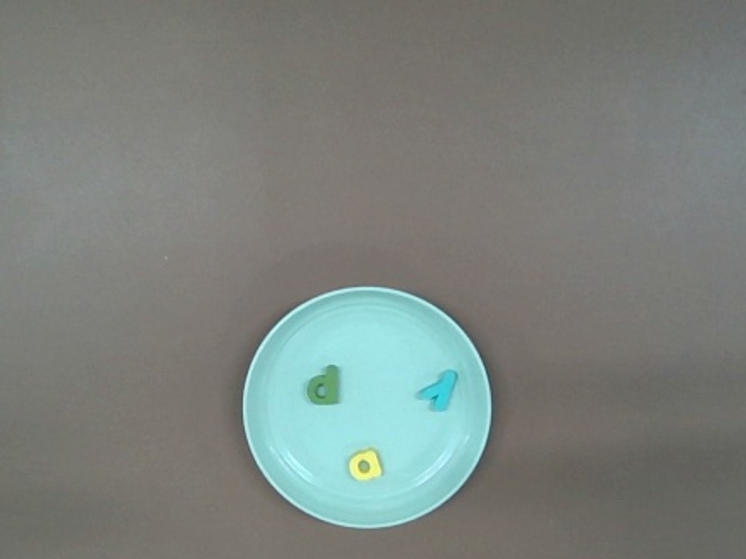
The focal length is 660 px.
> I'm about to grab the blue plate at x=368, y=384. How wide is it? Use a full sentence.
The width of the blue plate at x=368, y=384 is 7.8 in.
